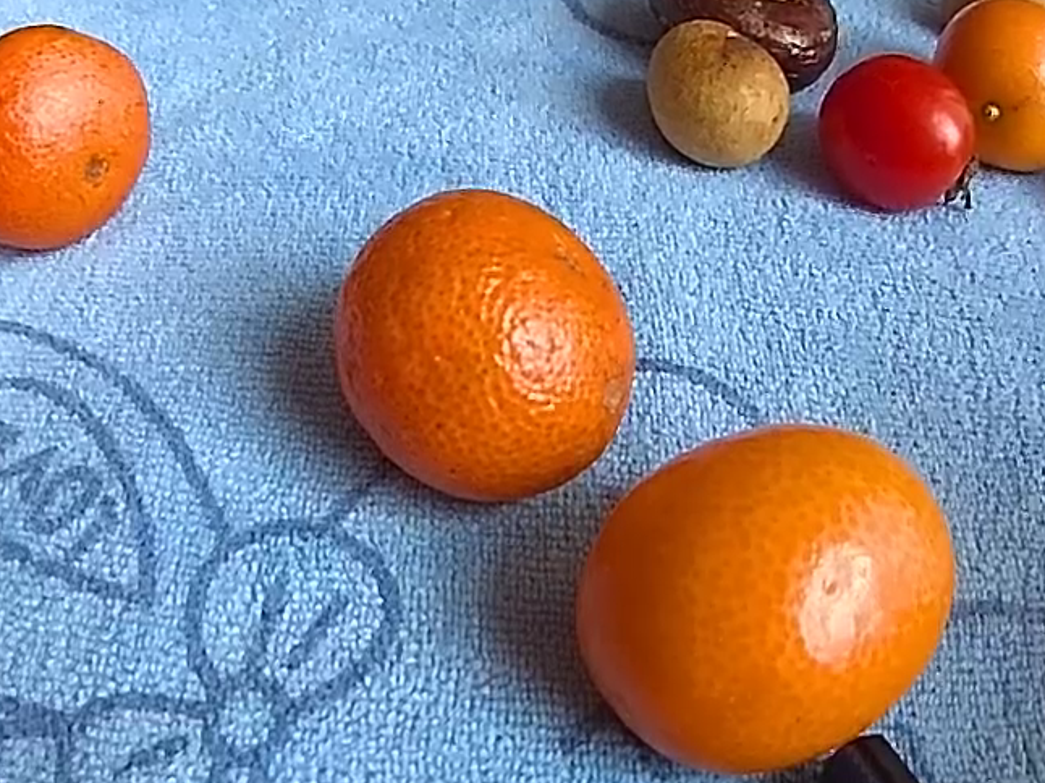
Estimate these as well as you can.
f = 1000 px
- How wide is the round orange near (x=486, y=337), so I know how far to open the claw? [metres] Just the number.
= 0.036
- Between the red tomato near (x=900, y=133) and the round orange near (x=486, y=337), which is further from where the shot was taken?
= red tomato
